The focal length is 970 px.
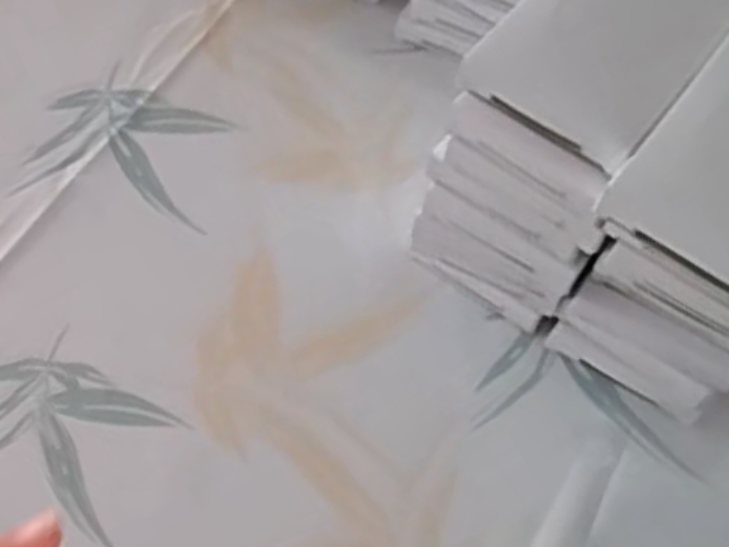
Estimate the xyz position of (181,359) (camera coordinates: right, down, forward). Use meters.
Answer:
(-0.098, 0.046, 0.511)

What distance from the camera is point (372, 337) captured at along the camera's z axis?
53.5cm

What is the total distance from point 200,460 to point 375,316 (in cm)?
13.0

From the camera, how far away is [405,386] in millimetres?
521

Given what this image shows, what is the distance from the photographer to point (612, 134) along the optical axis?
449mm

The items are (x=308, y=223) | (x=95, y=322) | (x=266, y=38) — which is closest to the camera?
(x=95, y=322)

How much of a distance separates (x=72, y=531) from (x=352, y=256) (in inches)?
8.76

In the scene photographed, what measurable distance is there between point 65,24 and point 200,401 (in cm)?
30.4

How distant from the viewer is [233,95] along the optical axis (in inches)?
24.58

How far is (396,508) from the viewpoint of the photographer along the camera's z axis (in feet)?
1.578

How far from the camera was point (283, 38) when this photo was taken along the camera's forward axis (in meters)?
0.665

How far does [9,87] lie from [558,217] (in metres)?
0.360

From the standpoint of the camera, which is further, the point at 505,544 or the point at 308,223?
the point at 308,223

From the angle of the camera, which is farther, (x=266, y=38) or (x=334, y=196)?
(x=266, y=38)

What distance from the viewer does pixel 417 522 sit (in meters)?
0.478

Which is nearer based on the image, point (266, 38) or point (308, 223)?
point (308, 223)

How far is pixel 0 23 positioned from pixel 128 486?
0.355 meters

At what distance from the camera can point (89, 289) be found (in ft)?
1.743

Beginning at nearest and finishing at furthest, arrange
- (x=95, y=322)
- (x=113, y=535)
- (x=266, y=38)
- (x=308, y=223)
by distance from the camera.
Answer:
1. (x=113, y=535)
2. (x=95, y=322)
3. (x=308, y=223)
4. (x=266, y=38)

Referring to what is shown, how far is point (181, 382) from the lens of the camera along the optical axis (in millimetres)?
502

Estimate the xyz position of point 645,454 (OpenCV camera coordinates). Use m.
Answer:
(0.146, 0.095, 0.514)

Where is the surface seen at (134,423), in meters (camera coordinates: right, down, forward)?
(-0.118, 0.077, 0.485)

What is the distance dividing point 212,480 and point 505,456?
6.00 inches
